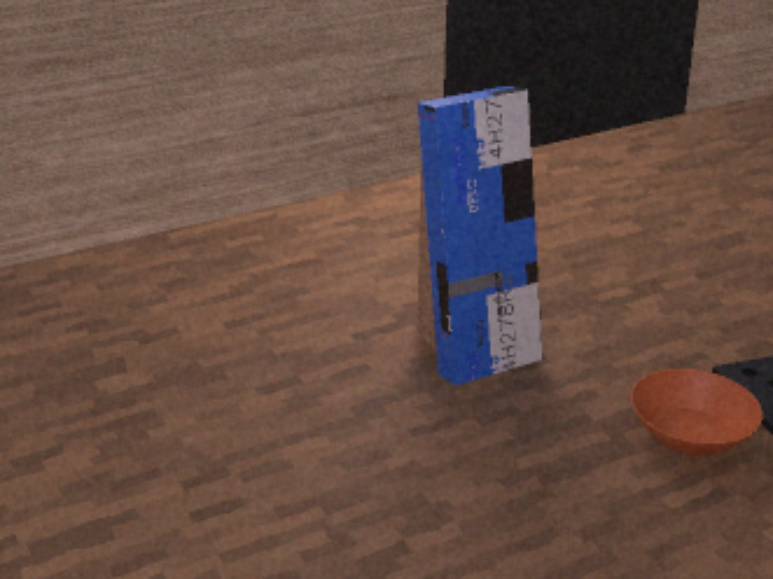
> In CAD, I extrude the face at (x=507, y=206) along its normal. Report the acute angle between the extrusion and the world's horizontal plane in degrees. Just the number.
11
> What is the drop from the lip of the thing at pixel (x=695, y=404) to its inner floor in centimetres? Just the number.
2.7
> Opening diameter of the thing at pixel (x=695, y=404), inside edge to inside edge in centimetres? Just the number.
10.2
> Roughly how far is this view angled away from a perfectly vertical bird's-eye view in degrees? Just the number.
60
